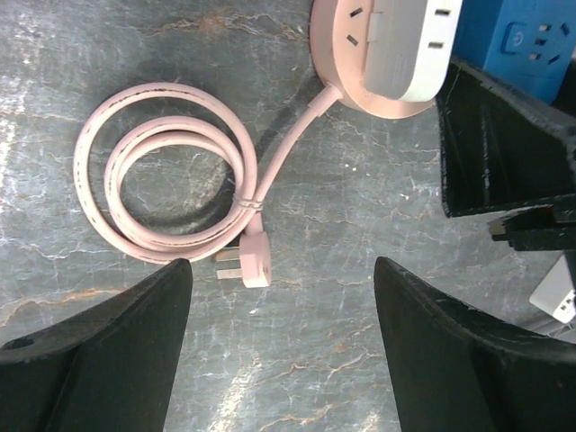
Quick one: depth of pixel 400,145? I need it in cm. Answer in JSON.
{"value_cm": 29.1}

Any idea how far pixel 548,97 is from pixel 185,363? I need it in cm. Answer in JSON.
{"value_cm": 29.3}

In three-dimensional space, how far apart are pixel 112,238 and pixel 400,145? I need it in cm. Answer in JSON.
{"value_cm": 20.8}

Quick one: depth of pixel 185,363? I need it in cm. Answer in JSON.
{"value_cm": 29.6}

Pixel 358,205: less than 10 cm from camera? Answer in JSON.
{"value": false}

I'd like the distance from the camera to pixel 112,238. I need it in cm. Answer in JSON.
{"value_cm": 21.9}

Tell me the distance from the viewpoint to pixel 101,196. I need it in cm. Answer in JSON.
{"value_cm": 22.3}

